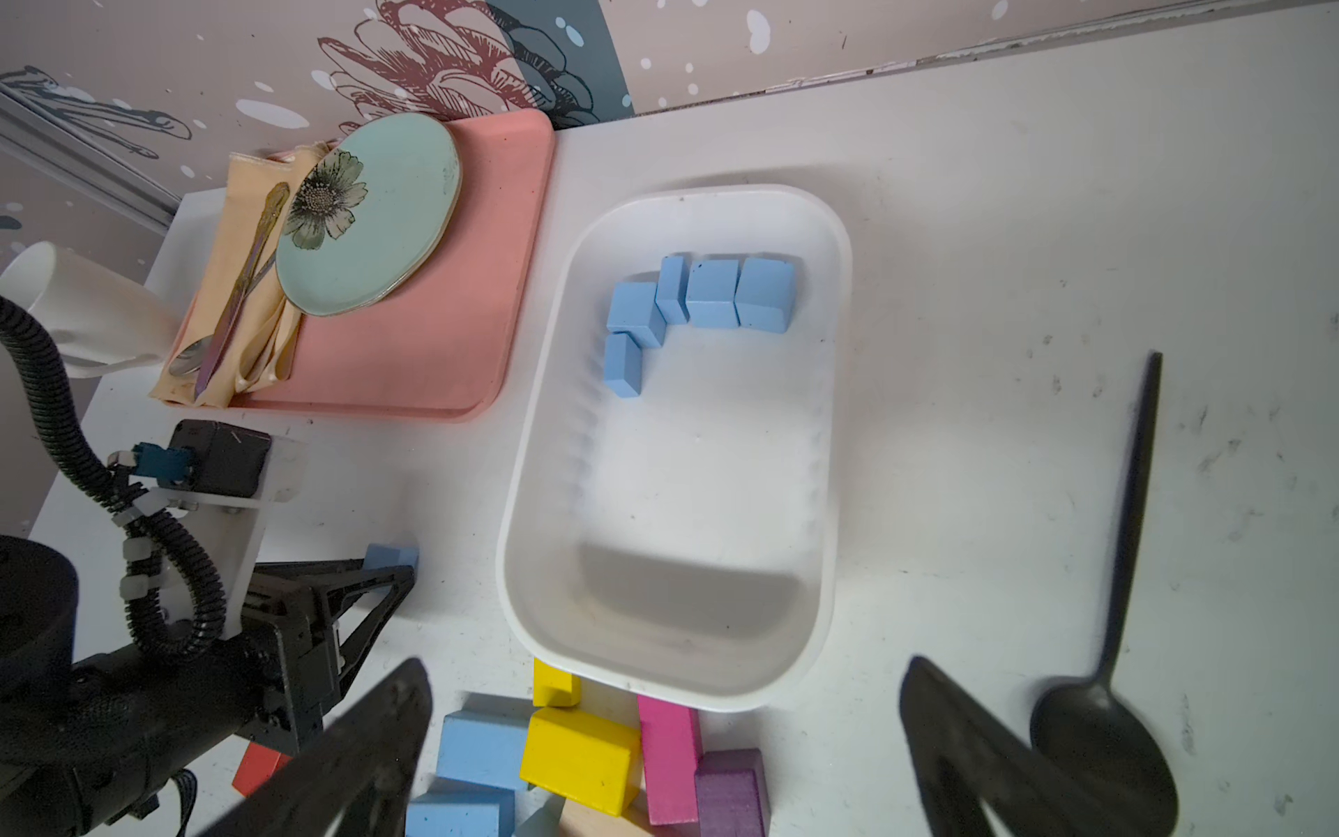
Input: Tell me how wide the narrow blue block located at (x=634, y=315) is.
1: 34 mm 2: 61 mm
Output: 1
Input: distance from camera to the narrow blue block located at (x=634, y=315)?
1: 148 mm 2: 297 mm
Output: 2
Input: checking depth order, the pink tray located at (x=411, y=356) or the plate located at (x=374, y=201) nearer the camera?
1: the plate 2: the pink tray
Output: 2
